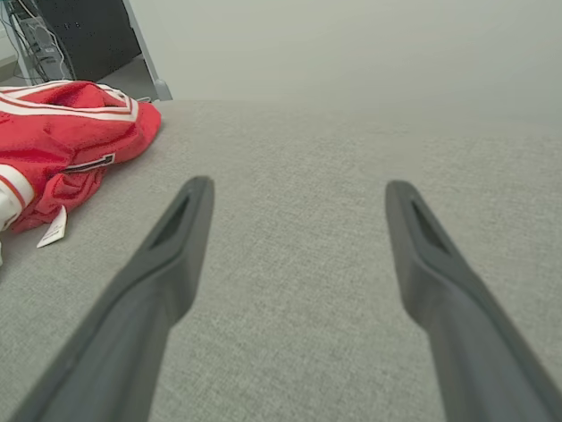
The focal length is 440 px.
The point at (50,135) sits 355 millimeters from the camera.
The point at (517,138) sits 322 millimeters from the camera.
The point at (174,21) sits 951 millimeters from the camera.
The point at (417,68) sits 659 millimeters from the camera.
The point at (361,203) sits 289 millimeters from the camera.
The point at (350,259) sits 249 millimeters from the camera.
